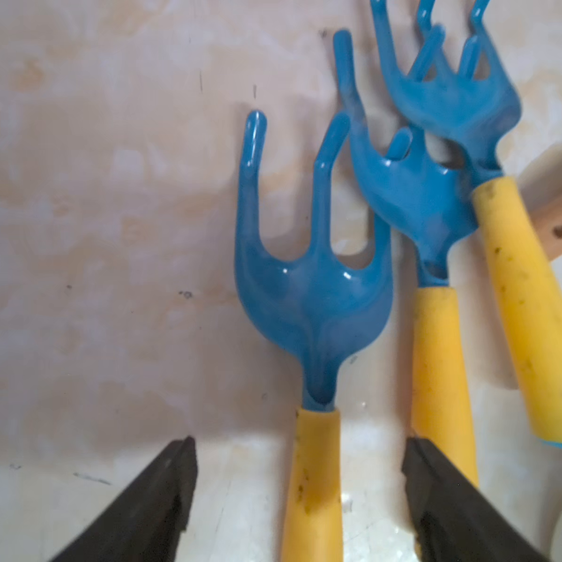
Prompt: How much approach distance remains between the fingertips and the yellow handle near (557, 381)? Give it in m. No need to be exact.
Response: 0.03 m

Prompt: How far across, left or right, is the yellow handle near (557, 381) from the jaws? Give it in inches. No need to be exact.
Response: 4 in to the right

